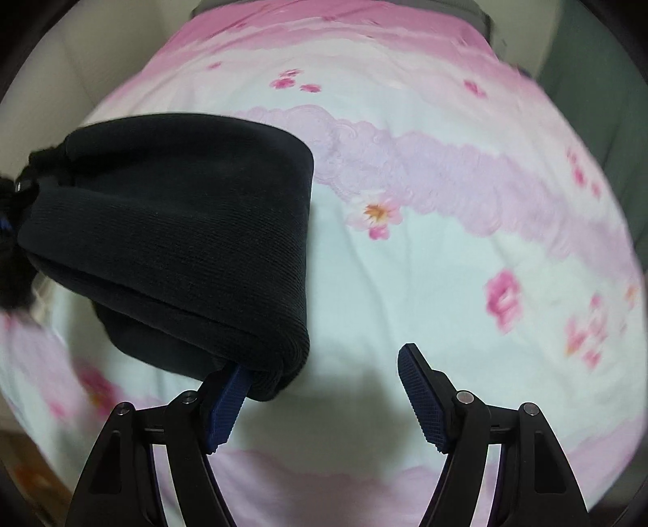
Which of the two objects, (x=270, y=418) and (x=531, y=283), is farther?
(x=531, y=283)

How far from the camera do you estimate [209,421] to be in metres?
0.063

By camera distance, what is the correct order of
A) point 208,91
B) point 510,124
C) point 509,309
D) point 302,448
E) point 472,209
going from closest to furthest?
1. point 302,448
2. point 509,309
3. point 472,209
4. point 510,124
5. point 208,91

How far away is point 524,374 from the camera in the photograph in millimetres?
188

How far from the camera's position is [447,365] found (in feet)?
0.647

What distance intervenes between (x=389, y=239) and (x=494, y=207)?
155 mm

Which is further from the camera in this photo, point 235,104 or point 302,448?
point 235,104

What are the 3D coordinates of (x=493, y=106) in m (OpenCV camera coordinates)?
(0.320, -0.329, 0.311)

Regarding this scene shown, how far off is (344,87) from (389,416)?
1.409 ft

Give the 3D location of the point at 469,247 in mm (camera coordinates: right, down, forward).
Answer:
(155, -34, 239)

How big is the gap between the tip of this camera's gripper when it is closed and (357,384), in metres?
0.085

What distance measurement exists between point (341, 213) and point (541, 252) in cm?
26.6

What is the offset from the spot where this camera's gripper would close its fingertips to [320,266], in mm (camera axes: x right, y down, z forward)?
(-6, -47, 93)

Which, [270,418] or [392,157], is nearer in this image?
[270,418]

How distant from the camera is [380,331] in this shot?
0.208m

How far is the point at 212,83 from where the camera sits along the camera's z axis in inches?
13.28

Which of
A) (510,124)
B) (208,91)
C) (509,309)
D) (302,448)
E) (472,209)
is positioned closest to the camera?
(302,448)

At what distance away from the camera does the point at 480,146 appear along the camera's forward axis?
26.9 cm

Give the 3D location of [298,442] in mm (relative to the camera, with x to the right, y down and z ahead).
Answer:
(-24, 137, 178)

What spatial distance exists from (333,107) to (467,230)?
9.29 inches

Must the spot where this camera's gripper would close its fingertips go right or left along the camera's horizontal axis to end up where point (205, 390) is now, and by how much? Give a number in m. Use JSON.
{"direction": "left", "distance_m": 0.044}

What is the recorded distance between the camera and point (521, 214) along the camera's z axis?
0.246 metres

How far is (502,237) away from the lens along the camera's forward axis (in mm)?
241

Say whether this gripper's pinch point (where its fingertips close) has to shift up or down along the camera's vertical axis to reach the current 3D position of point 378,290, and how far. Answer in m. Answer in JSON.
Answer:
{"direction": "up", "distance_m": 0.026}

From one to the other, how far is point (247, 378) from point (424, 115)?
1.272 ft

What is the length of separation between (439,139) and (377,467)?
0.385 m

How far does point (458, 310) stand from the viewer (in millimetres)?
218
